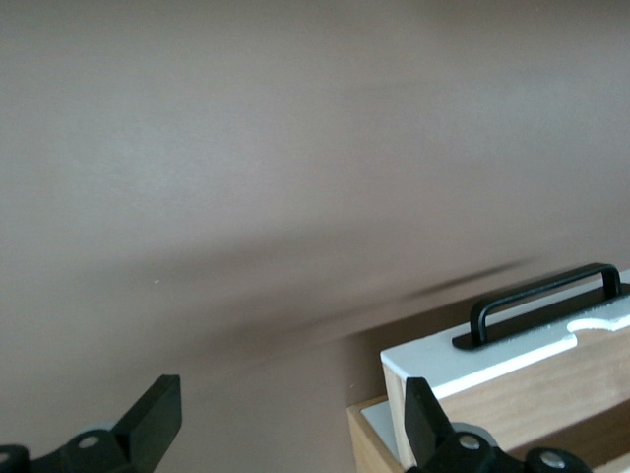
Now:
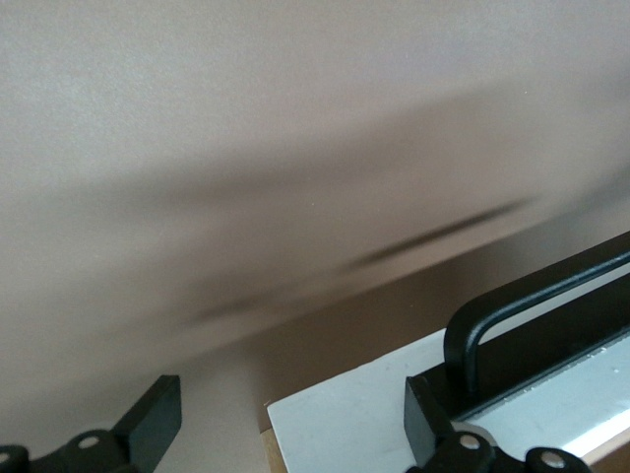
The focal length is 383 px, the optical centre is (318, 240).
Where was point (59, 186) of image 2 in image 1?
[263, 237]
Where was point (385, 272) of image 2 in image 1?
[430, 301]
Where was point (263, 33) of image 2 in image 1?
[369, 162]
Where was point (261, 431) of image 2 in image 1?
[347, 406]
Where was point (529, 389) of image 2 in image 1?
[513, 339]
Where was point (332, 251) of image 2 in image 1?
[398, 285]
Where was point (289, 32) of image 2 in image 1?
[382, 161]
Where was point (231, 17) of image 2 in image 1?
[354, 155]
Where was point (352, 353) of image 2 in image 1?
hidden
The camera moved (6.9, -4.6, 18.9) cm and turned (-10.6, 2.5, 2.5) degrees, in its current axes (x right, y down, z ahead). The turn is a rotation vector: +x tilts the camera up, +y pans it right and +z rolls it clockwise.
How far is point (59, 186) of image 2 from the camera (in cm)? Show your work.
In image 1: (263, 237)
Lens distortion: small
With the camera's turn undone = (263, 237) rotated by (10.6, -2.5, -2.5) degrees = (243, 168)
Disparity in x = 243 - 59 = 184 px
Pixels from centre = 243 - 318 = -75 px
Depth = (focal length * move right - pixels from centre * move ahead) / disparity = (383 * 6.9 - (-75) * 18.9) / 184 = (2642.7 - (-1417.5)) / 184 = 4060.2 / 184 = 22.1 cm
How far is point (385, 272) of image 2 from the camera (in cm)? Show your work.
In image 1: (430, 301)
Lens distortion: small
With the camera's turn undone = (430, 301) rotated by (10.6, -2.5, -2.5) degrees = (412, 225)
Disparity in y = 225 - 272 = -47 px
Pixels from centre = 225 - 240 = -15 px
Depth = (focal length * move down - pixels from centre * move ahead) / disparity = (383 * (-4.6) - (-15) * 18.9) / (-47) = (-1761.8 - (-283.5)) / (-47) = -1478.3 / (-47) = 31.5 cm
